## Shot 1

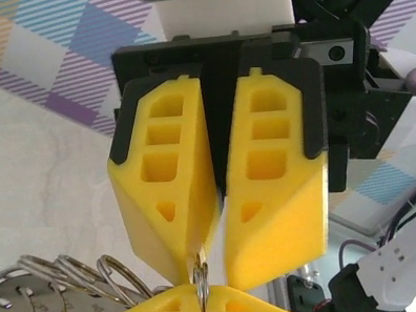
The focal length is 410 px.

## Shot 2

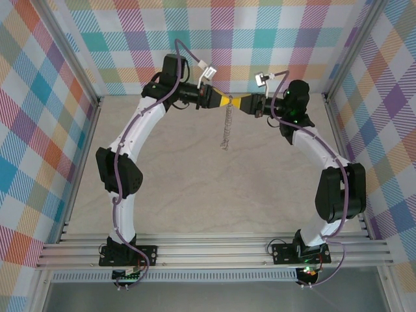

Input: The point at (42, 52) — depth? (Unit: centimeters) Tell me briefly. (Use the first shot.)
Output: It's about 66.0 cm away.
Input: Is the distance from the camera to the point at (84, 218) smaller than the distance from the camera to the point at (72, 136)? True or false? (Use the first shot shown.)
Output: True
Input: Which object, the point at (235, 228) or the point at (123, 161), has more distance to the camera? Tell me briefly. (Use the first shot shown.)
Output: The point at (123, 161) is farther.
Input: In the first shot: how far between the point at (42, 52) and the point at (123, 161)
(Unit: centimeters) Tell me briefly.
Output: roughly 61.7 cm
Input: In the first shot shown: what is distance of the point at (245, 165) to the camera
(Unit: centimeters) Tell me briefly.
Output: About 10.9 cm.
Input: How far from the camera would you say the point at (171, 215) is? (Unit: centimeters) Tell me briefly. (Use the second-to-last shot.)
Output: I'd estimate 10.8 cm.
